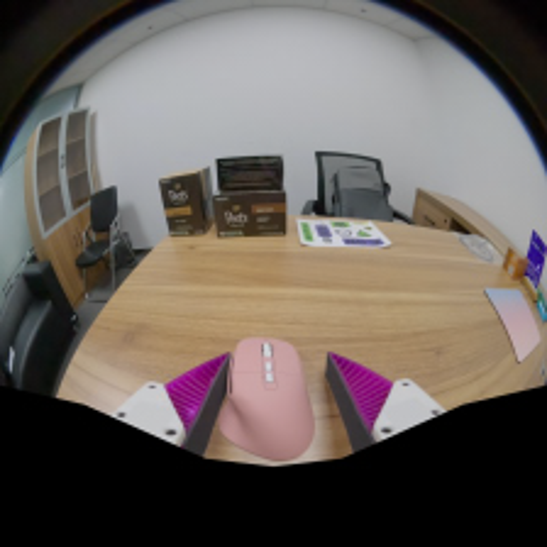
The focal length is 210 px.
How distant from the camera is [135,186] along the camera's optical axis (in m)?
1.573

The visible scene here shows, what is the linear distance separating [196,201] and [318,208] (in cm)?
86.9

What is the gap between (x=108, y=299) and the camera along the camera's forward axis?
1.392m

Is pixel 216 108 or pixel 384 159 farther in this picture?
pixel 384 159

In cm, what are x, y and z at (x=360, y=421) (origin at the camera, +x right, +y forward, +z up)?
(3.7, 7.0, -6.4)

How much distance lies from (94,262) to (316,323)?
1.792 metres

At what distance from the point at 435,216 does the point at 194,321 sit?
1310mm

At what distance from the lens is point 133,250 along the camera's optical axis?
1948 mm

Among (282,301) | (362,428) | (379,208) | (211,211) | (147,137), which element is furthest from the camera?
(147,137)

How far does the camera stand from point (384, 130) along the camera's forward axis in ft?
4.041

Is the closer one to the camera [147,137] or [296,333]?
[296,333]

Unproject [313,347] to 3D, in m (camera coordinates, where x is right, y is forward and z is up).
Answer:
(0.044, 0.223, -0.083)

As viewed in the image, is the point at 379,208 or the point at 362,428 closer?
the point at 362,428

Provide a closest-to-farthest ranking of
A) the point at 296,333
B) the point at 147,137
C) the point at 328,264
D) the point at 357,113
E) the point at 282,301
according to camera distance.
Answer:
the point at 296,333 < the point at 282,301 < the point at 328,264 < the point at 357,113 < the point at 147,137

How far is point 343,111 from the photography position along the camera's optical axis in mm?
1192

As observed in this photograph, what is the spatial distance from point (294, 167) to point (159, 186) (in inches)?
52.28

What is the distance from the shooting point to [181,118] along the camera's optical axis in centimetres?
125.0

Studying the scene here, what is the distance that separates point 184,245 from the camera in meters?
0.434

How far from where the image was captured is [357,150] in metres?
1.368

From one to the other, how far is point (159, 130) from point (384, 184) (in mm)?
1754

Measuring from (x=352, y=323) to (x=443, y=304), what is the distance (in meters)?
0.175

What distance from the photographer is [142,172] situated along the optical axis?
1.501m

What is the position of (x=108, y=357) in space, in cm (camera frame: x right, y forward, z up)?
(-21.6, 19.7, -11.1)
